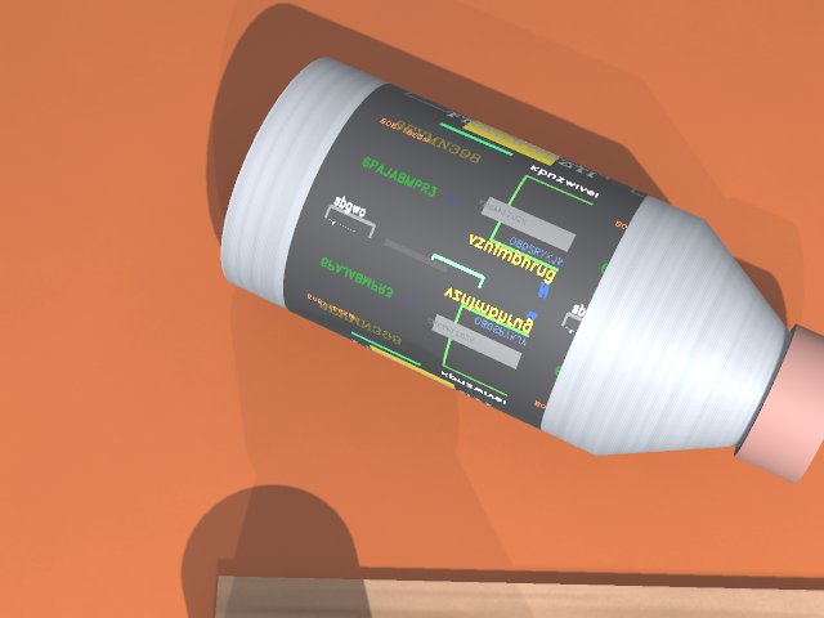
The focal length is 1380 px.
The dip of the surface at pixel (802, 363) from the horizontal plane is 3 degrees.
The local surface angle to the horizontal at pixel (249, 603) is 0 degrees.
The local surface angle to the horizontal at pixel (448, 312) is 53 degrees.
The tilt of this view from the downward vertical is 27 degrees.
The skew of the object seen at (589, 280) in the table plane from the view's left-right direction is 27 degrees.
